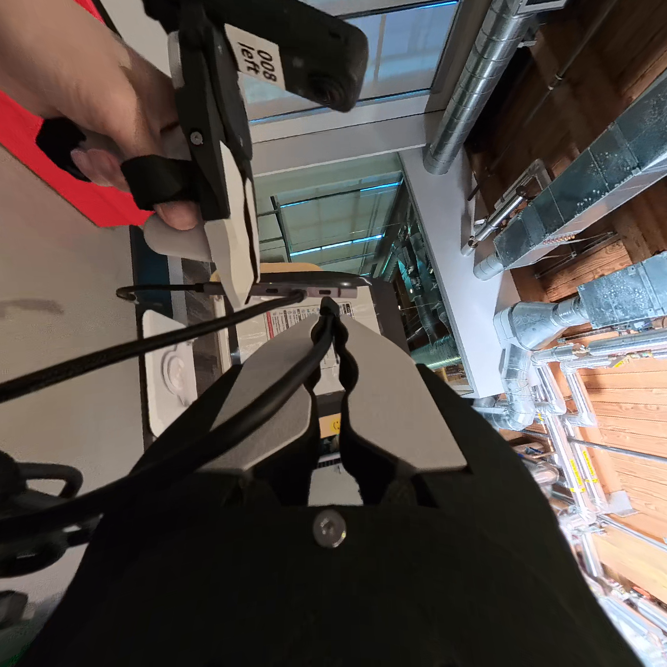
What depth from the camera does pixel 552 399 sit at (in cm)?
236.8

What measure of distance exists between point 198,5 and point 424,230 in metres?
3.323

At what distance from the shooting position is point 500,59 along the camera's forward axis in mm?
2128

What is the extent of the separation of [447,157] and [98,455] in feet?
12.116

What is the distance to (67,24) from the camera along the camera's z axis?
126 millimetres

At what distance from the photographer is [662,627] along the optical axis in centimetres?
183.0

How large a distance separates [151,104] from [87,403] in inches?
13.89

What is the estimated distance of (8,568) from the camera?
0.096m

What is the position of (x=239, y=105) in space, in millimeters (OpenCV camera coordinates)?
(-62, -151, 185)

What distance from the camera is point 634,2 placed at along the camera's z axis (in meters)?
1.813

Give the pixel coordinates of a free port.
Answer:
(324, 292)

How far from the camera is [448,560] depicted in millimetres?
46

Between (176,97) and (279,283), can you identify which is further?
(279,283)

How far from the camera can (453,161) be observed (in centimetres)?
311.4

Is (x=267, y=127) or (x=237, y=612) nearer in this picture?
(x=237, y=612)

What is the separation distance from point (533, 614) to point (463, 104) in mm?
3412

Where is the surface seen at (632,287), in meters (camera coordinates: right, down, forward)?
(1.716, -0.266, 1.605)

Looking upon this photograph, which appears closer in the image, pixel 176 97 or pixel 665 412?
pixel 176 97
